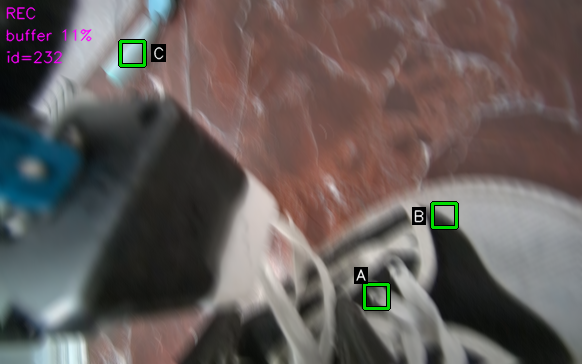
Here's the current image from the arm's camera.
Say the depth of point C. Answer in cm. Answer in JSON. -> {"value_cm": 32}
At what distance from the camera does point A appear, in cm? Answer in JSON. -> {"value_cm": 10}
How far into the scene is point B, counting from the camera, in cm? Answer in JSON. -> {"value_cm": 10}
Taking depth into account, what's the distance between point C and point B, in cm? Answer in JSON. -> {"value_cm": 43}
